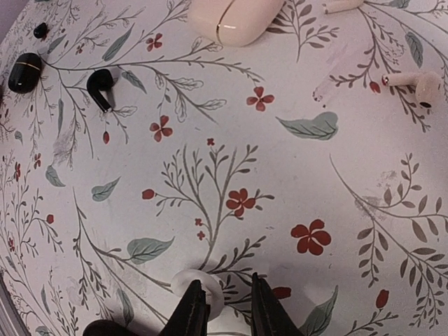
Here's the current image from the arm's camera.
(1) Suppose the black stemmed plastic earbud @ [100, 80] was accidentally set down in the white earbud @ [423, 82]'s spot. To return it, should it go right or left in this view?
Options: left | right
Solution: left
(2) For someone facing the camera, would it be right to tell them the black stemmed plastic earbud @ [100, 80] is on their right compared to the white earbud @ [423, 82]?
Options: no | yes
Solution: yes
